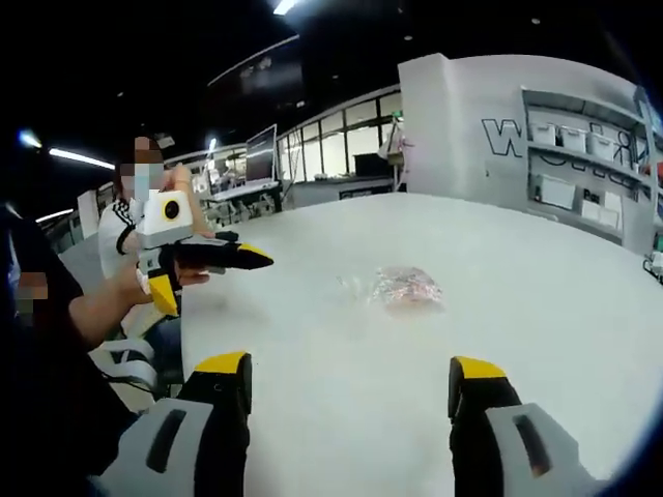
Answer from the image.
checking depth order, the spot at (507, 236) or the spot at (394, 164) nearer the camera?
the spot at (507, 236)
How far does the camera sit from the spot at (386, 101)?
3.18 m
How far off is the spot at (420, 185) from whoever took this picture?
2.68 m
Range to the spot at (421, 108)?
2.22 m
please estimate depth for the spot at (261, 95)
0.68 m
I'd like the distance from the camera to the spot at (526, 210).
1.68 m
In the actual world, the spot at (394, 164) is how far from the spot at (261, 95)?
2.32 m
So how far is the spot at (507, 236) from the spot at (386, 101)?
3.91 m
